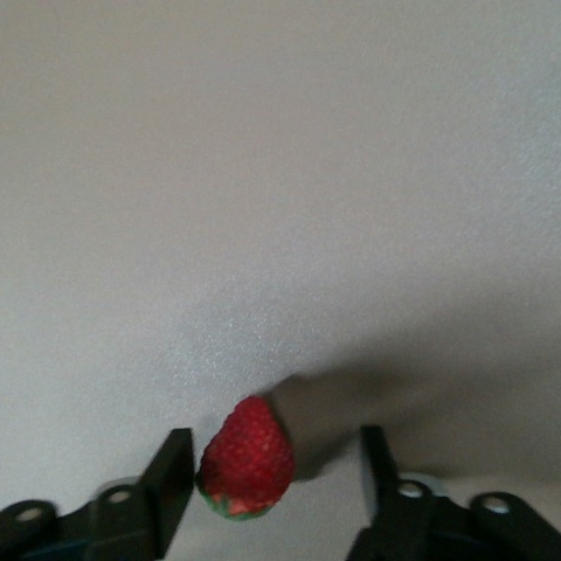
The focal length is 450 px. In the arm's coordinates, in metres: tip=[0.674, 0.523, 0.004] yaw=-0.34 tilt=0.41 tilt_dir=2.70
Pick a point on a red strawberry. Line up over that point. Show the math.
Red strawberry: at (246, 476)
Where the gripper would land: (277, 446)
Gap right in the picture: about 0.004 m
Gap up in the picture: about 0.004 m
Picture right, in the arm's axes = (cos(yaw), sin(yaw)) = (cos(-0.34), sin(-0.34)) = (0.943, -0.333)
Picture up, in the arm's axes = (-sin(yaw), cos(yaw)) = (0.333, 0.943)
Move = gap right * picture right + gap up * picture up = 0.004 * (0.943, -0.333) + 0.004 * (0.333, 0.943) = (0.005, 0.002) m
Target = tip + move = (0.674, 0.523) + (0.005, 0.002) = (0.679, 0.525) m
Distance to move = sqrt(0.005^2 + 0.002^2) = 0.005 m
Already lined up (within 0.02 m)? 0.005 < 0.02, so yes
